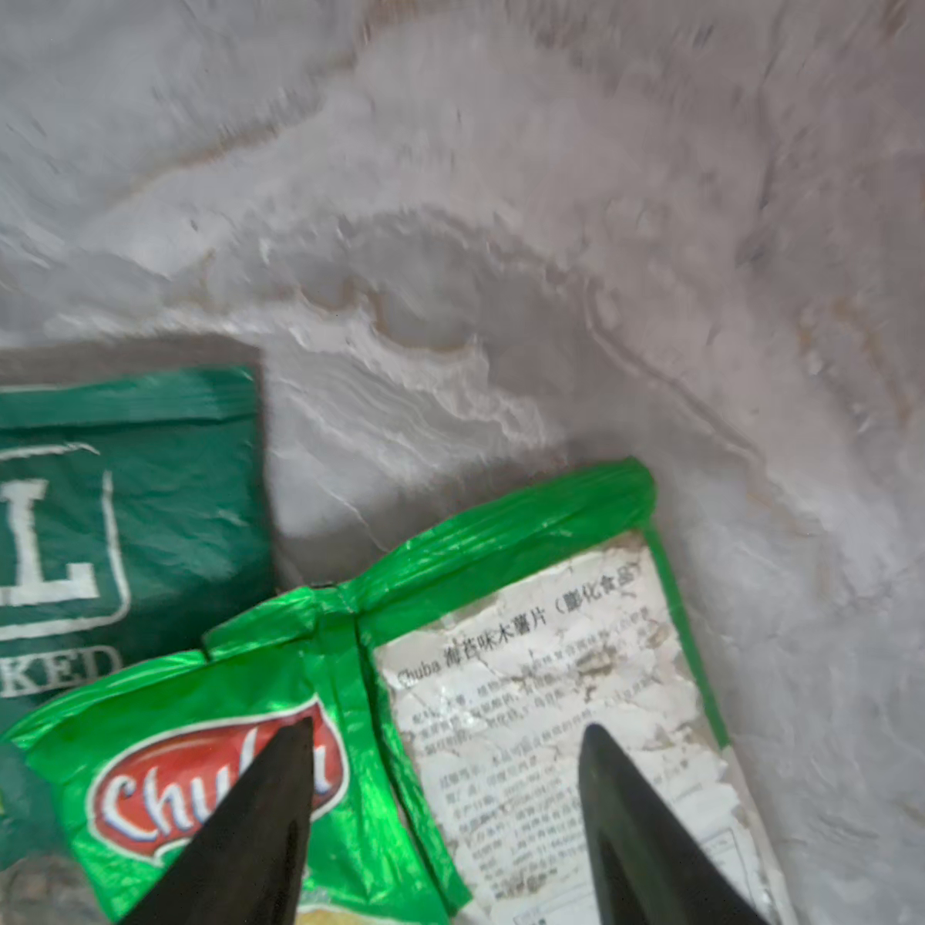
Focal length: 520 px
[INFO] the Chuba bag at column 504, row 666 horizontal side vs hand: right
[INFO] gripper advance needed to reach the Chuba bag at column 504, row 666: 2.5cm
